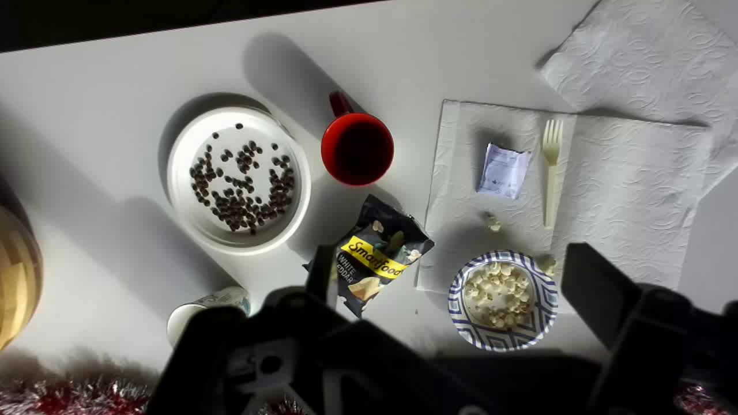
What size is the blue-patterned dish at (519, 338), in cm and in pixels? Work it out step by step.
True size ≈ 14.6 cm
Edges: (448, 301), (557, 301)
Size in pixels = 557 − 448 = 109 px
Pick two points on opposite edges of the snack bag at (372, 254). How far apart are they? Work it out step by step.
True size ≈ 9.1 cm
Edges: (350, 231), (395, 278)
Size in pixels = √((395 − 350)² + (278 − 231)²) = 65 px
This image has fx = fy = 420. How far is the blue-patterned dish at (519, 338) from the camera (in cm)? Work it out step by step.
Depth = focal length × true size / size in pixels = 420 × 14.6 / 109 = 56.3 cm
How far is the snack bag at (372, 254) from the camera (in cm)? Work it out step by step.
Depth = focal length × true size / size in pixels = 420 × 9.1 / 65 = 58.8 cm
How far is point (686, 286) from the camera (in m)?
0.586
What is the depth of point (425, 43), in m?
0.576
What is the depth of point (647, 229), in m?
0.580
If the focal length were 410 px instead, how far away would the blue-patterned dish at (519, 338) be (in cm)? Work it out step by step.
Depth = focal length × true size / size in pixels = 410 × 14.6 / 109 = 54.9 cm
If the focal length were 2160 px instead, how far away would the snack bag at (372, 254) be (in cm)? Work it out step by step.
Depth = focal length × true size / size in pixels = 2160 × 9.1 / 65 = 302.4 cm
